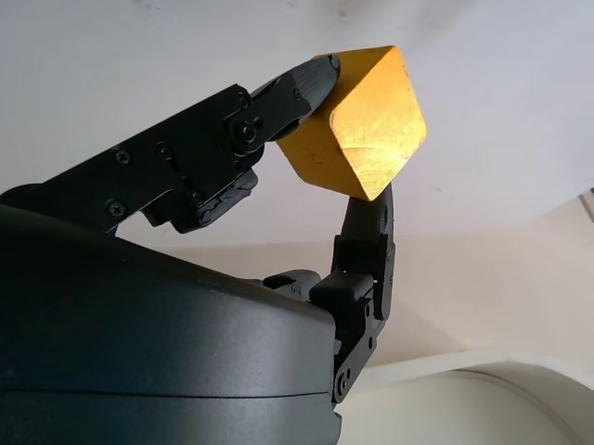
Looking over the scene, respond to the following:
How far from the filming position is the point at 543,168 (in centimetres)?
49.1

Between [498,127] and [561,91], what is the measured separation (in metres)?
0.063

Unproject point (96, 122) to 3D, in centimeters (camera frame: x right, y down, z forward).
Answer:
(-19.6, -9.5, 34.1)

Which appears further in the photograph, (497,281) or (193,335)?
(497,281)

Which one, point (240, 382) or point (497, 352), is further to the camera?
point (497, 352)

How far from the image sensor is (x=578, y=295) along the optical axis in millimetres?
695

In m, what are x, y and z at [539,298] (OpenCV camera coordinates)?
(0.438, 0.139, 0.674)

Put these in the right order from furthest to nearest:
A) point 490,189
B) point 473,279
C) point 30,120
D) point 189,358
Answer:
point 473,279 > point 490,189 > point 30,120 > point 189,358

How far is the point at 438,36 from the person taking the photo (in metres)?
0.291

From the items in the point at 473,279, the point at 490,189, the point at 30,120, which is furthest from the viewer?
the point at 473,279

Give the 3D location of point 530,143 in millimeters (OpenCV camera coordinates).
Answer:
(273, -97, 437)

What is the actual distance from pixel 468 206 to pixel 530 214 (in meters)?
0.143

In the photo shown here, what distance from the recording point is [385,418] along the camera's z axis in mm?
578

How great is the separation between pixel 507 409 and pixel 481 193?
0.375m

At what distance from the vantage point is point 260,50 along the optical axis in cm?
29.2

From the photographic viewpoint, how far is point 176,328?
0.199ft

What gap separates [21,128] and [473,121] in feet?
1.459

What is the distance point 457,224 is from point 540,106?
260 mm

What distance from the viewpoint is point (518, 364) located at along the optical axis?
564 millimetres

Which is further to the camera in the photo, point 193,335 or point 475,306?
point 475,306

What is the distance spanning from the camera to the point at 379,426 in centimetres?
57.3

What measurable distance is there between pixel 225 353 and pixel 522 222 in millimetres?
698

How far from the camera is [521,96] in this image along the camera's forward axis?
1.196 ft
